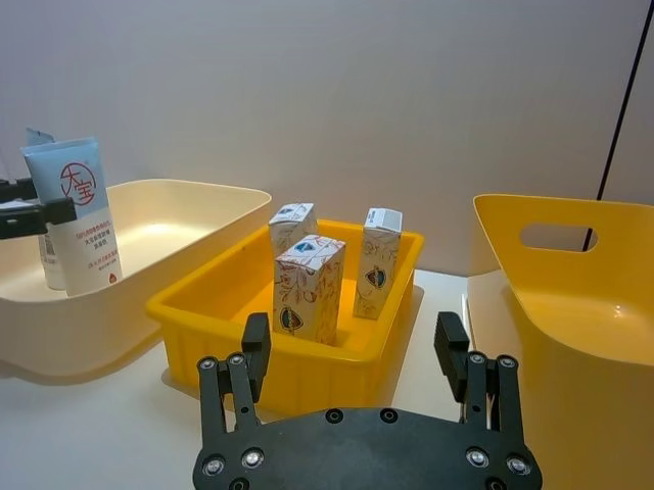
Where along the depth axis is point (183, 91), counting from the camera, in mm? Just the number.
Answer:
568
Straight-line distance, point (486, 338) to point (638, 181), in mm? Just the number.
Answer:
259
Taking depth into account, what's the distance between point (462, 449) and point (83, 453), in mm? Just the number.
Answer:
262
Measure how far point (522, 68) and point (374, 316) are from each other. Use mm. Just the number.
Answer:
300
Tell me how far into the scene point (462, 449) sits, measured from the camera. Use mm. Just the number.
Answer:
107
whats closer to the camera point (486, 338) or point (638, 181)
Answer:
point (486, 338)
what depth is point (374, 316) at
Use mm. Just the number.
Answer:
405
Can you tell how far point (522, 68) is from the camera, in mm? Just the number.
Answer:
414
